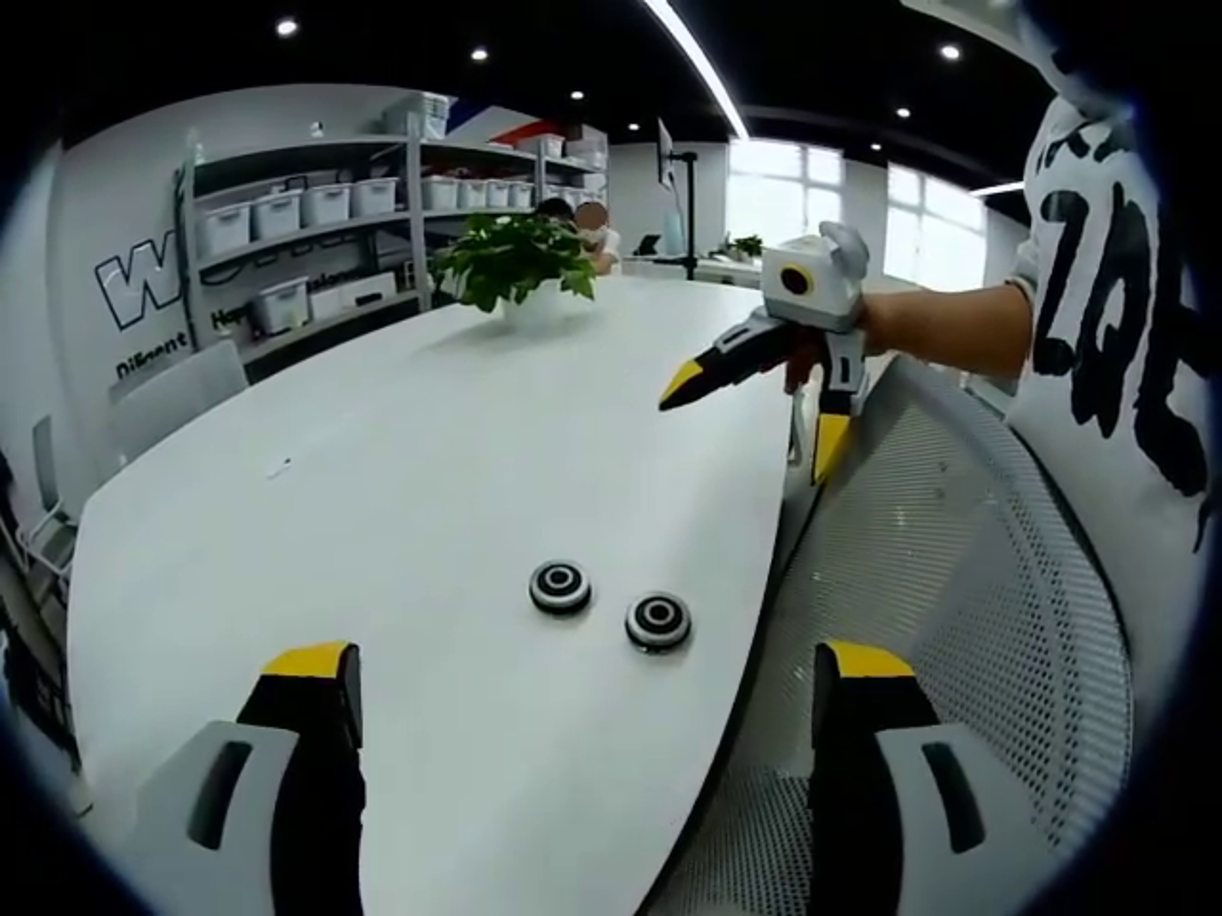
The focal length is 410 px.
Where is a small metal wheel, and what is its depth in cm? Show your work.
Position in the image: (562, 590)
Opposite edges: (529, 588), (590, 588)
Size in pixels = 590 - 529 = 61 px
True size ≈ 4.3 cm
Distance = focal length * true size / size in pixels = 410 * 4.3 / 61 = 28.9 cm
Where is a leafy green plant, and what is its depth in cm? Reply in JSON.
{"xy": [506, 256], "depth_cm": 79.5}
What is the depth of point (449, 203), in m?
2.318
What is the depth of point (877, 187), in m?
3.434
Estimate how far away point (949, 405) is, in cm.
20.6
